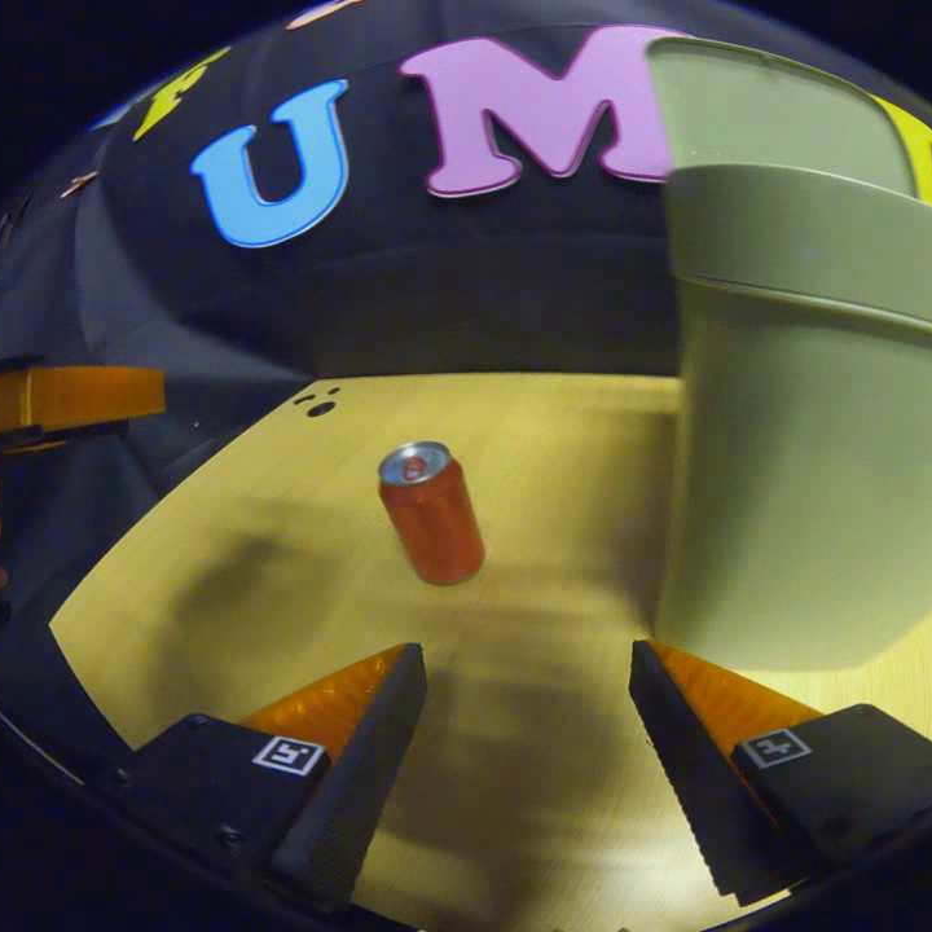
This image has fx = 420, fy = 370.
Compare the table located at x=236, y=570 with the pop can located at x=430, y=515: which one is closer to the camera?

the pop can

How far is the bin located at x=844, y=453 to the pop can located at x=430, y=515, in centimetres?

24.6 centimetres

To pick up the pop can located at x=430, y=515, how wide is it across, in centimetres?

6.0 centimetres

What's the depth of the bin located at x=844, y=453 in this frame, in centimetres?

10.4 centimetres

